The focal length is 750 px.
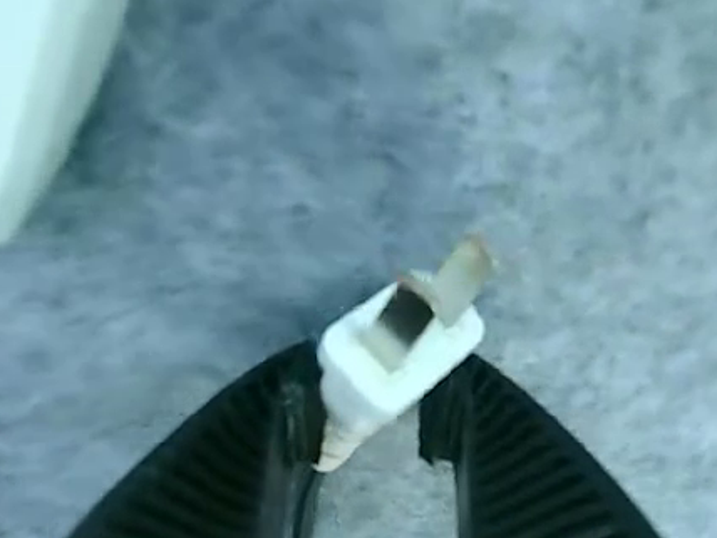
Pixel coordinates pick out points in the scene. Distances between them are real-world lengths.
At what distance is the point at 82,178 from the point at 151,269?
0.017 m

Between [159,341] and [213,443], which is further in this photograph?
[159,341]

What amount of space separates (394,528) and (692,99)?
0.100 meters

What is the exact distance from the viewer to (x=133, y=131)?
97mm

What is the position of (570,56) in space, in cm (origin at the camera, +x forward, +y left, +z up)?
(8.6, -2.5, 2.5)

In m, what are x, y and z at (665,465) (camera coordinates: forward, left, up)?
(0.136, -0.056, -0.036)

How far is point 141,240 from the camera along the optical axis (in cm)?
10.9

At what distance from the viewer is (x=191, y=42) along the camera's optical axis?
0.292 ft

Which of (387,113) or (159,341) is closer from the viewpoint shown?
(387,113)

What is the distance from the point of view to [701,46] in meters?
0.084

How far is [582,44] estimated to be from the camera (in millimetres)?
85

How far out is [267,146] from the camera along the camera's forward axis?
0.098 metres

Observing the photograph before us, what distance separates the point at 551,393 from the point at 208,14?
0.080 meters

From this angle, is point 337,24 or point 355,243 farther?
point 355,243

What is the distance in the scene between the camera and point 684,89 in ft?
0.288

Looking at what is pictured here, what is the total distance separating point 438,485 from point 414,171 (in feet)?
0.222

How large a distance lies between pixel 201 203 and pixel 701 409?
0.088 meters

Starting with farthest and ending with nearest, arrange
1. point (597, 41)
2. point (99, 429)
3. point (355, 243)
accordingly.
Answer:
point (99, 429), point (355, 243), point (597, 41)

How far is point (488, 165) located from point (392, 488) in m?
0.071

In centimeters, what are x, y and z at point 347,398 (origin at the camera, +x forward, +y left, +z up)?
(10.4, 0.1, -1.7)

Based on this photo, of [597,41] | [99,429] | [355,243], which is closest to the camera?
[597,41]

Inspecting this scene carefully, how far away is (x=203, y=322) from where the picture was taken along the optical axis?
119 mm

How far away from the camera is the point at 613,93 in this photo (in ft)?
0.292
